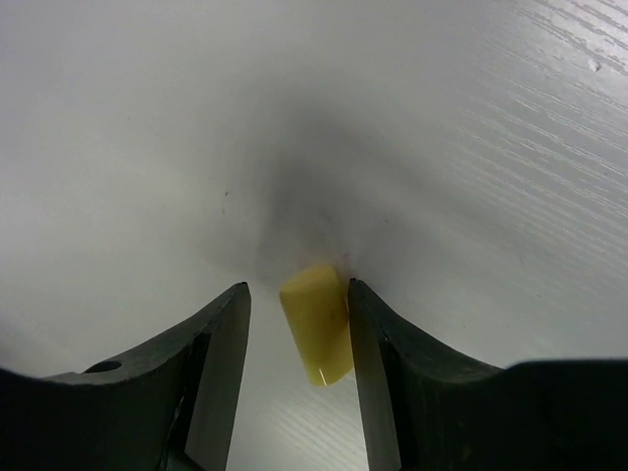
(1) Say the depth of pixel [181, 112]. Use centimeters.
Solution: 15.0 cm
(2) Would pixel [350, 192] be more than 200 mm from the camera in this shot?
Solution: no
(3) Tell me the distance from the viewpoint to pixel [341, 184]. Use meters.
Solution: 0.140 m
